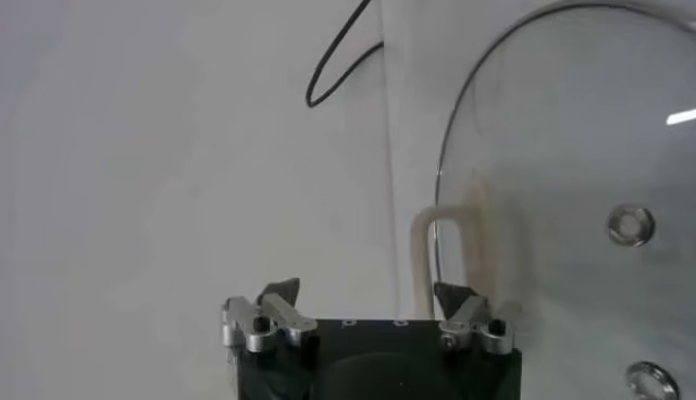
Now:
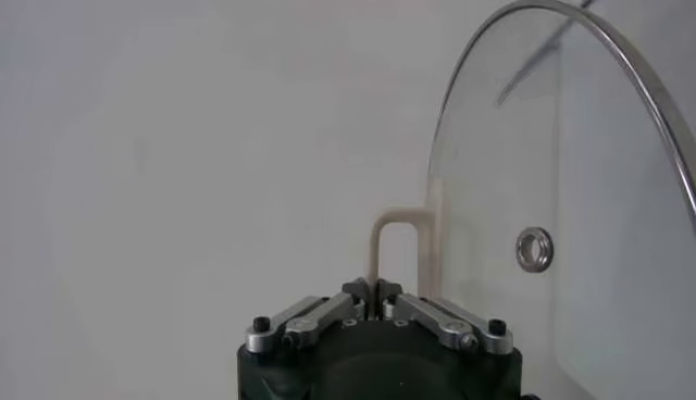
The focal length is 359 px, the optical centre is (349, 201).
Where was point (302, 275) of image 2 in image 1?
[137, 289]
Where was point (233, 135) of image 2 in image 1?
[46, 152]
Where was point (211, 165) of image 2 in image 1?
[24, 185]
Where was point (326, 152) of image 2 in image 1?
[151, 163]
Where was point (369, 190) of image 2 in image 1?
[198, 197]
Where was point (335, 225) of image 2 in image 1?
[167, 235]
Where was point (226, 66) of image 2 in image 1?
[30, 79]
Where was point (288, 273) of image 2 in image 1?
[122, 288]
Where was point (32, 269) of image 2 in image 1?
out of view
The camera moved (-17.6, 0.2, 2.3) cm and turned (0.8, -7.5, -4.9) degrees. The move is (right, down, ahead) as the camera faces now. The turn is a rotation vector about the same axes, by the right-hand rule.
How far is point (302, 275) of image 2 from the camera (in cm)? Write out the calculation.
Match in image 1: (137, 289)
Lens distortion: small
Corrected for the turn = (137, 289) rotated by (-0.8, 7.5, 4.9) degrees = (189, 273)
Disparity in x = 189 − 302 = -113 px
Pixels from centre = 189 − 349 = -160 px
Depth = (focal length × move right − pixels from centre × move ahead) ÷ disparity = (359 × (-17.6) − (-160) × 2.3) ÷ (-113) = (-6318.4 − (-368)) ÷ (-113) = -5950.4 ÷ (-113) = 52.7 cm
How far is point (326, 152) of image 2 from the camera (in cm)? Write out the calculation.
Match in image 1: (151, 163)
Lens distortion: small
Corrected for the turn = (151, 163) rotated by (-0.8, 7.5, 4.9) degrees = (212, 156)
Disparity in x = 212 − 326 = -114 px
Pixels from centre = 212 − 349 = -137 px
Depth = (focal length × move right − pixels from centre × move ahead) ÷ disparity = (359 × (-17.6) − (-137) × 2.3) ÷ (-114) = (-6318.4 − (-315.1)) ÷ (-114) = -6003.3 ÷ (-114) = 52.7 cm
